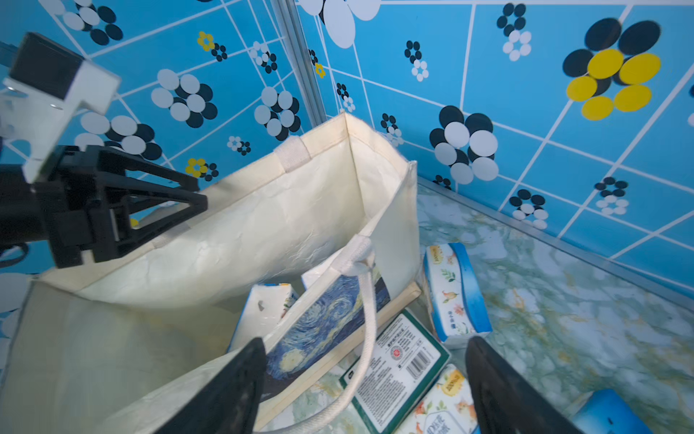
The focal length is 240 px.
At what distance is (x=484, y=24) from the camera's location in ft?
1.208

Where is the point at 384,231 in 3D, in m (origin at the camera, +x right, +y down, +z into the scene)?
(0.024, 0.018, 0.239)

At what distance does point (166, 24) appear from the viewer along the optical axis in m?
0.455

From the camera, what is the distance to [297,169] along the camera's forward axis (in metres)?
0.321

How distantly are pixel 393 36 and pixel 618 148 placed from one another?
1.347 feet

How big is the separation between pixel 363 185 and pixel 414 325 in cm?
21.6

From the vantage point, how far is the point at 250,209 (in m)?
0.312

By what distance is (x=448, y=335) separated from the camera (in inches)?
12.83

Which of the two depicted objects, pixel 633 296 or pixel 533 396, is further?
pixel 633 296

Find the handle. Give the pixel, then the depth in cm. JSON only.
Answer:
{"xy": [369, 312], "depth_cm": 23.7}

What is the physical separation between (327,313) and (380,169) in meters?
0.175

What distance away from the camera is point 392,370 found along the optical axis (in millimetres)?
341

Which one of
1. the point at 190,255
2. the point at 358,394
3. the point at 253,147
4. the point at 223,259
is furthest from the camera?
the point at 253,147

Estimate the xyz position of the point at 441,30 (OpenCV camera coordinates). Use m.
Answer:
(0.137, -0.289, 0.414)

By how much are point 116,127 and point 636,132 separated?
859 mm

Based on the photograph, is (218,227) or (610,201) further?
(610,201)

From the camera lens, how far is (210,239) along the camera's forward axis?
0.296m

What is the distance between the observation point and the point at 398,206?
0.242 meters
